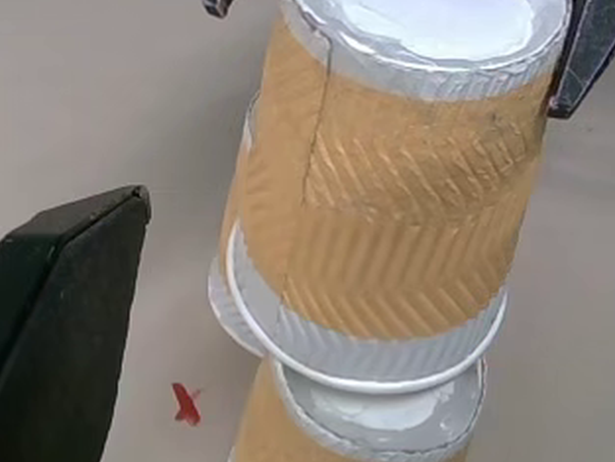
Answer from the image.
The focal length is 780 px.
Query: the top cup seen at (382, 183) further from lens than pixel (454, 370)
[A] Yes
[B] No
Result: [B] No
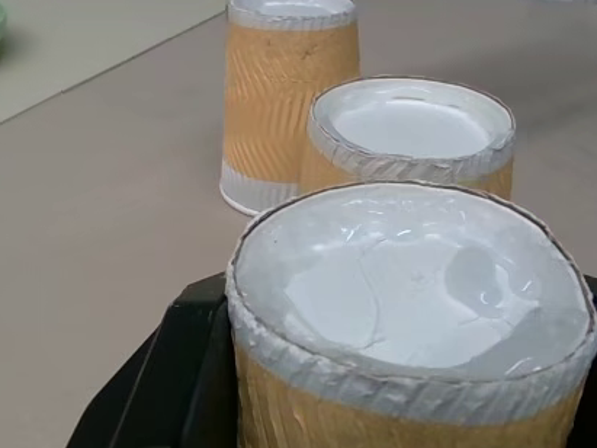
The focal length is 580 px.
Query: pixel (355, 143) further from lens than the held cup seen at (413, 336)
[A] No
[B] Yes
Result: [B] Yes
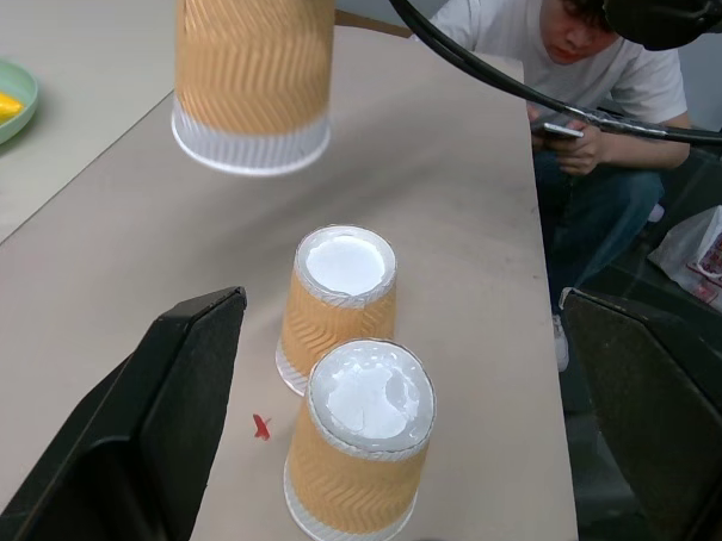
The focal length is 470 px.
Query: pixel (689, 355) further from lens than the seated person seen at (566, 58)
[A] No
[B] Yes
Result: [A] No
